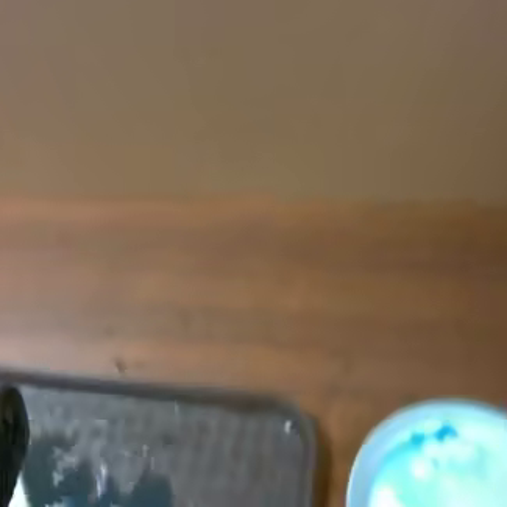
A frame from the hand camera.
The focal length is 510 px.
TCP approach offset of the small tray @ (144, 445): 10.4 in
the small tray @ (144, 445) vertical displacement from TCP boresight, wrist camera: down: 12.0 in
the small tray @ (144, 445) sideways correction: left: 4.6 in
